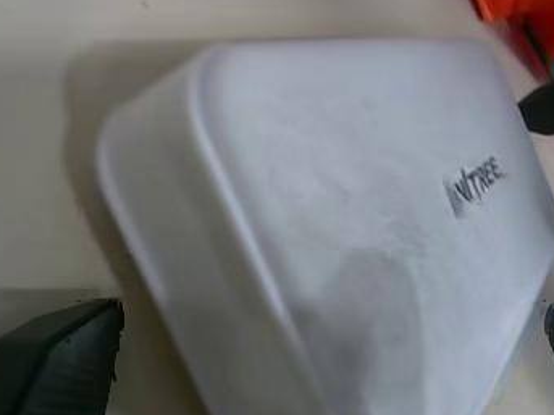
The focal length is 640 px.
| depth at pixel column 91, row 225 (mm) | 103 |
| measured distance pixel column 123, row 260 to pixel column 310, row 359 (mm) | 36 |
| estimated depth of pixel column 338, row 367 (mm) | 91 |
